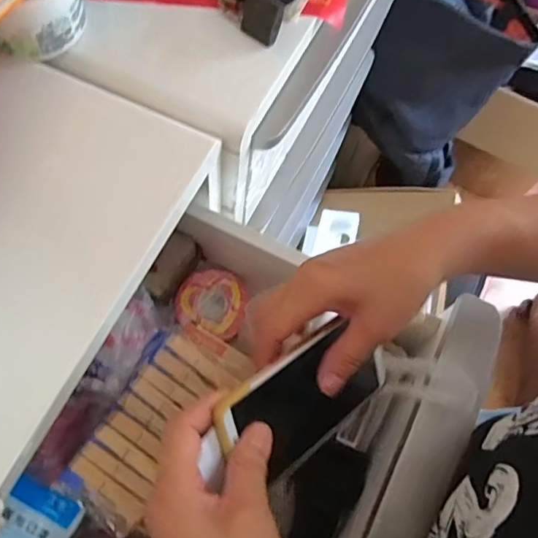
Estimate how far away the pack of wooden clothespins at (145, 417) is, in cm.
42.4
